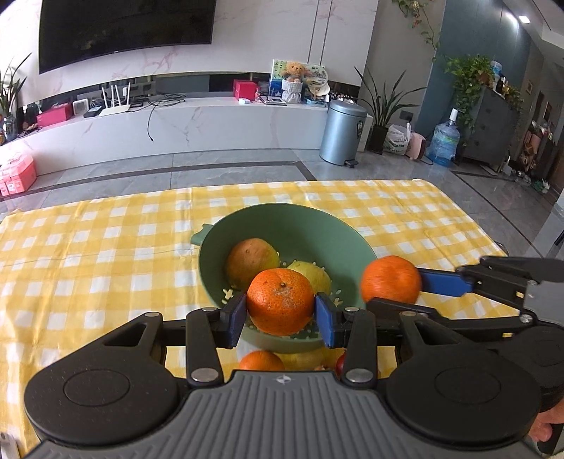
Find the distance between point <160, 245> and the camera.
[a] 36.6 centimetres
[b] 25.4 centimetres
[a]
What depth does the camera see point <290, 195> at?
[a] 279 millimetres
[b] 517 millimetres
[b]
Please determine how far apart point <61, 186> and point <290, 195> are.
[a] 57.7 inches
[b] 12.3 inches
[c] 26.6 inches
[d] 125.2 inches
[a]
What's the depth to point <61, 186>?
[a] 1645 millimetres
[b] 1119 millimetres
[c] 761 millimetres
[b]
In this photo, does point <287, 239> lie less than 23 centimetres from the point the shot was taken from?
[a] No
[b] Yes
[a]
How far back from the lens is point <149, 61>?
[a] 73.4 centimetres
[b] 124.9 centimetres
[b]
